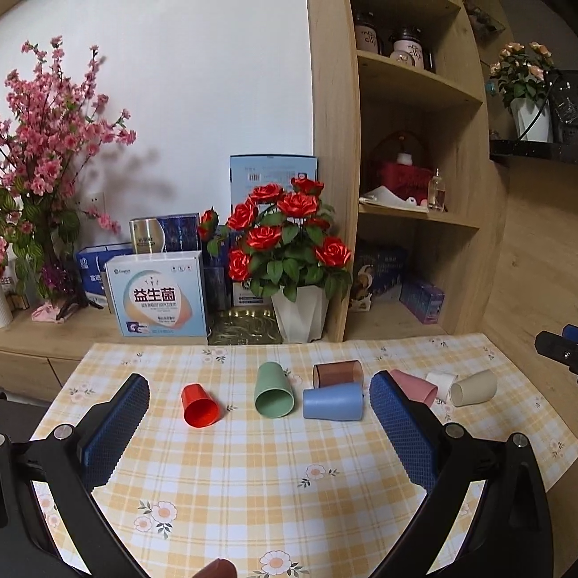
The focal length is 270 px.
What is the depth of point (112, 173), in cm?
83.2
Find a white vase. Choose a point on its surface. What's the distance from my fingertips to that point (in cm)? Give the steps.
Where the fingertips would meet: pixel (257, 366), depth ≈ 13.1 cm
White vase: pixel (300, 319), depth ≈ 68.5 cm
Forward = object depth - fingertip depth = 68.5 - 13.1 = 55.4 cm
Right of the fingertips ≈ 10.8 cm
Down from the fingertips ≈ 2.7 cm
Straight-line distance = sqrt(forward^2 + right^2 + down^2) = sqrt(55.4^2 + 10.8^2 + 2.7^2) = 56.5 cm
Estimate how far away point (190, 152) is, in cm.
82.0
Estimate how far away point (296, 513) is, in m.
0.293
